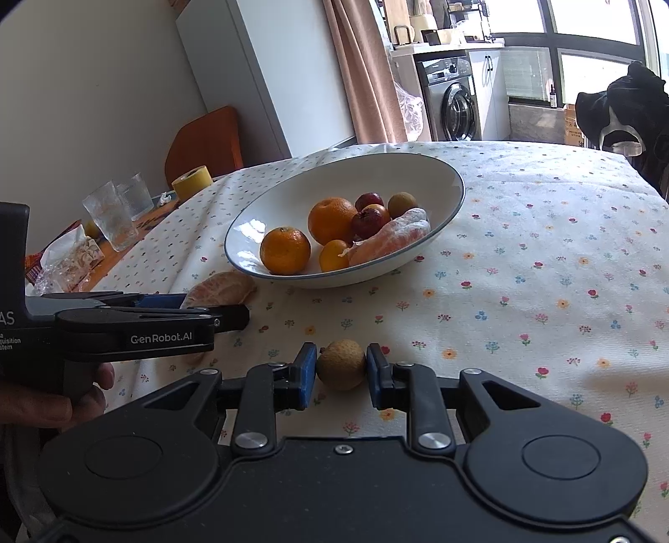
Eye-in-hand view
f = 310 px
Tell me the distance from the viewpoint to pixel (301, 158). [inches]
approximately 21.2 inches
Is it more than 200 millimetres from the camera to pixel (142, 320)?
no
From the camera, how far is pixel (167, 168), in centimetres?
approximately 117.4 centimetres
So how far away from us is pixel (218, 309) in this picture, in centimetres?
approximately 18.4 centimetres
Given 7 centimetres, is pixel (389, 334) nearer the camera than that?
no
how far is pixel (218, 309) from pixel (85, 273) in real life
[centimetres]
approximately 49.0 centimetres
